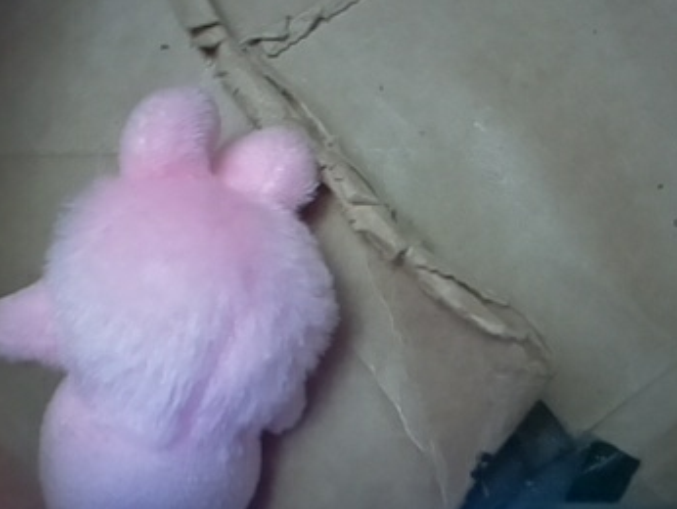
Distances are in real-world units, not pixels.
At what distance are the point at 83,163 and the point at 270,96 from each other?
45mm

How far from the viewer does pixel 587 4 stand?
0.126 metres

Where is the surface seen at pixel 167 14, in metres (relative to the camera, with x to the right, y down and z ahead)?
(-0.036, -0.052, 0.141)

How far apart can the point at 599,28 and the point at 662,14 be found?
0.010 m

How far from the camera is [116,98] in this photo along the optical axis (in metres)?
0.142

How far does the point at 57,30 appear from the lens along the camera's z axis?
144 mm

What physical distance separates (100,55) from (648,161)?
0.364ft

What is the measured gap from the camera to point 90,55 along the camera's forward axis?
14.3 cm

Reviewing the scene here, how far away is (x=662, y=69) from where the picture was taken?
122 mm

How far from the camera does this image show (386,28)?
0.441 feet

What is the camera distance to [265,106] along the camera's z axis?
0.134 metres

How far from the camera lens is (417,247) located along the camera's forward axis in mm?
128

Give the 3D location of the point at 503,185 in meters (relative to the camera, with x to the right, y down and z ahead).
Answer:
(0.030, -0.012, 0.126)

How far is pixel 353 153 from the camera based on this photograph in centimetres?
13.2

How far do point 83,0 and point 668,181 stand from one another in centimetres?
12.3

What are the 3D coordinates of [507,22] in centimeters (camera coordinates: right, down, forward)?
(3.1, -4.2, 12.9)

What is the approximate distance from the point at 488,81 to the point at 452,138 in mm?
12

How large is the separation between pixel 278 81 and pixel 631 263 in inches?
2.89
